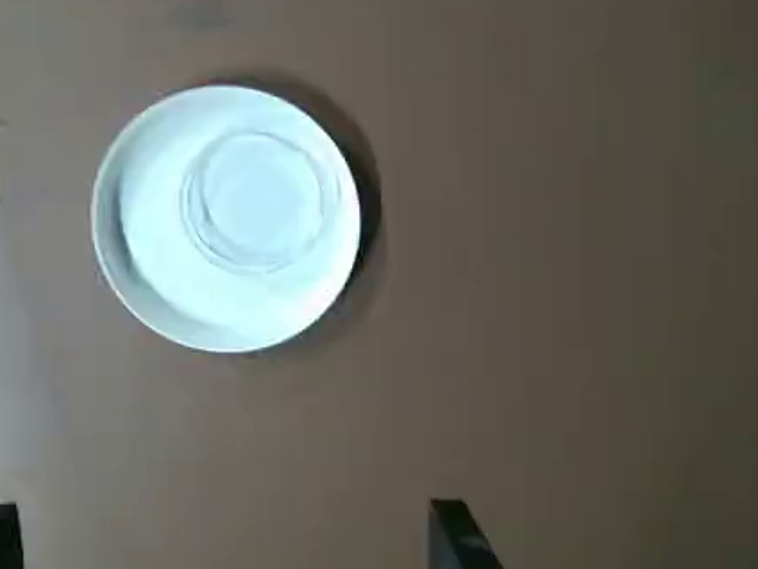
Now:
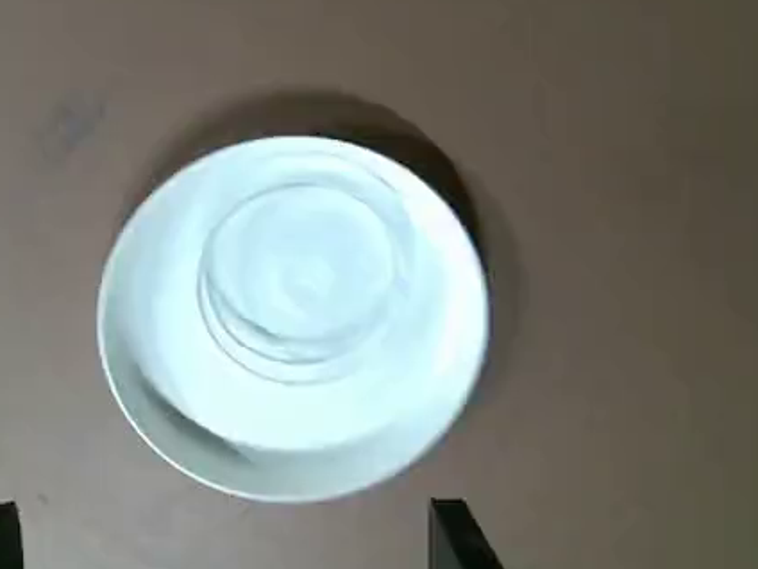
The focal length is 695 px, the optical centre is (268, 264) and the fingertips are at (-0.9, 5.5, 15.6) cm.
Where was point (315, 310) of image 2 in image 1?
[243, 226]
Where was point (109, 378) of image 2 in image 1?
[102, 170]
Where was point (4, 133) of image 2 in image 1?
out of view
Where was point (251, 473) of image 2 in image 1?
[135, 295]
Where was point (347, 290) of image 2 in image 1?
[269, 230]
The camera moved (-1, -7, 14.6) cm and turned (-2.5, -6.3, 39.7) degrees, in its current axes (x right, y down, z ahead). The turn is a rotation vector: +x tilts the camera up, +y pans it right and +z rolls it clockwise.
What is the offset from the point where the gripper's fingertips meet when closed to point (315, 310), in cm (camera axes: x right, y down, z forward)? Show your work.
In image 1: (243, 226)
Lens distortion: small
Corrected for the turn = (243, 226) rotated by (2.5, 6.3, -39.7) degrees = (285, 197)
Disparity in y = 197 − 310 = -113 px
Pixels from centre = 197 − 264 = -67 px
Depth = (focal length × move down − pixels from centre × move ahead) / disparity = (695 × (-7) − (-67) × 14.6) / (-113) = (-4865 − (-978.2)) / (-113) = -3886.8 / (-113) = 34.4 cm
Right of the camera = (x − centre x) × depth / focal length = (315 − 268) × 34.4 / 695 = 2.3 cm
Down from the camera = (y − centre y) × depth / focal length = (310 − 264) × 34.4 / 695 = 2.3 cm
Offset = (right, down, depth) − fingertips = (2.3, 2.3, 34.4) − (-0.9, 5.5, 15.6) = (3.2, -3.2, 18.8) cm
Is that point where the fingertips would close? no
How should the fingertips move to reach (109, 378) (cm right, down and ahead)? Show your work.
In image 1: (102, 170)
Lens distortion: small
Corrected for the turn = (102, 170) rotated by (2.5, 6.3, -39.7) degrees = (144, 244)
Disparity in y = 244 − 378 = -134 px
Pixels from centre = 244 − 264 = -20 px
Depth = (focal length × move down − pixels from centre × move ahead) / disparity = (695 × (-7) − (-20) × 14.6) / (-134) = (-4865 − (-292)) / (-134) = -4573 / (-134) = 34.1 cm
Right of the camera = (x − centre x) × depth / focal length = (109 − 268) × 34.1 / 695 = -7.8 cm
Down from the camera = (y − centre y) × depth / focal length = (378 − 264) × 34.1 / 695 = 5.6 cm
Offset = (right, down, depth) − fingertips = (-7.8, 5.6, 34.1) − (-0.9, 5.5, 15.6) = (-6.9, 0.1, 18.5) cm
Is that point where the fingertips would close? no
